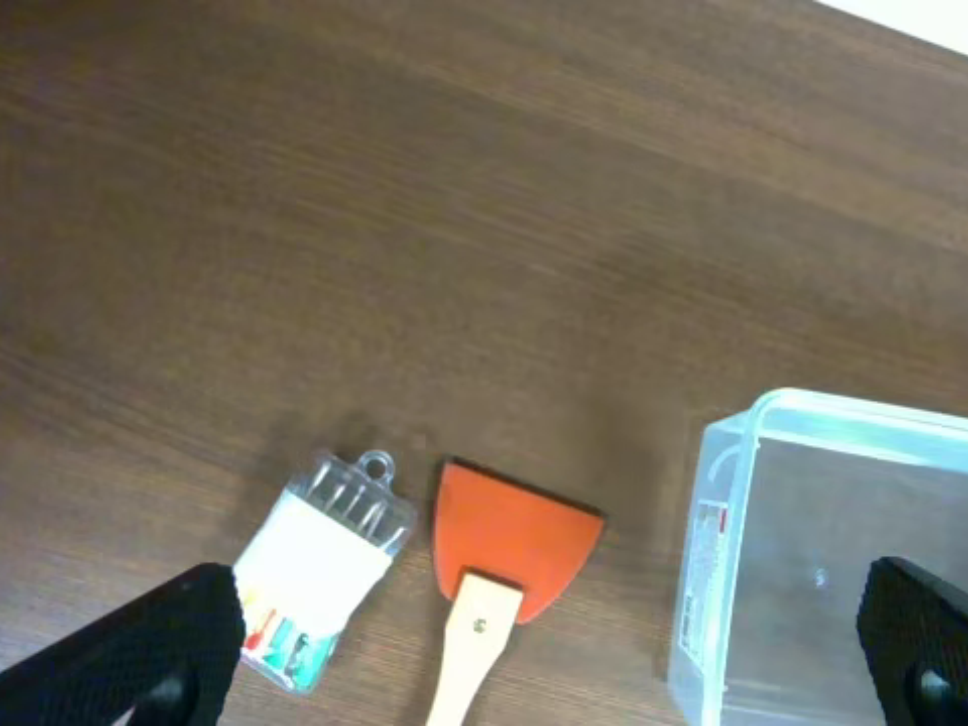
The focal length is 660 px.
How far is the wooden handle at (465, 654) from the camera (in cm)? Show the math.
Real span ~ 2.8 cm
Opposite edges: (444, 647), (493, 665)
Apparent span = sqrt((493 - 444)**2 + (665 - 647)**2) = 52 px
Distance = focal length * real span / apparent span = 660 * 2.8 / 52 = 35.5 cm
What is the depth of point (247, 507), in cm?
36.4
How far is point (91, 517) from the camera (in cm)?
35.4
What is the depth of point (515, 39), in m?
0.426
